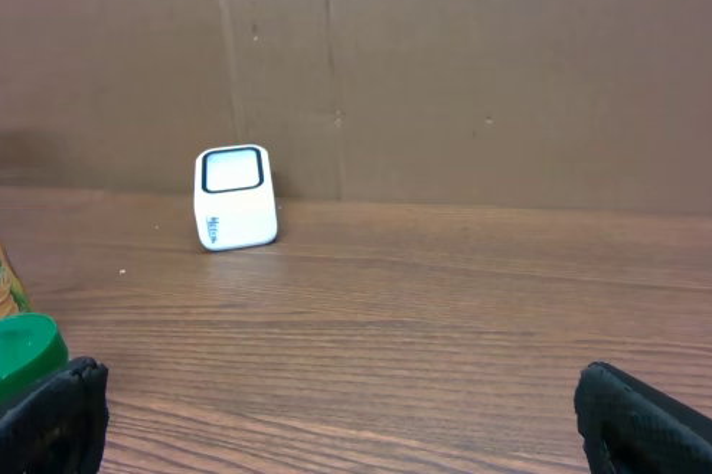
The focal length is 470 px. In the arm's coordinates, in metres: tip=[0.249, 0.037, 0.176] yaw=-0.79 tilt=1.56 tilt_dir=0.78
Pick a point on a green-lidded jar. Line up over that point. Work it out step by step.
Green-lidded jar: at (3, 356)
Where the gripper would land: below the image
Error right in the image ≈ -0.207 m
Error up in the image ≈ 0.133 m
Image right, in the arm's axes = (cos(yaw), sin(yaw)) = (cos(-0.79), sin(-0.79)) = (0.704, -0.710)
Image up, in the arm's axes = (-sin(yaw), cos(yaw)) = (0.710, 0.704)
Move = error right × image right + error up × image up = -0.207 × (0.704, -0.710) + 0.133 × (0.710, 0.704) = (-0.051, 0.241) m
Target = tip + move = (0.249, 0.037) + (-0.051, 0.241) = (0.198, 0.278) m
Length of the move = √((-0.051)² + 0.241²) = 0.246 m
Lined up to begin with (within 0.02 m)? 0.246 ≥ 0.02, so no
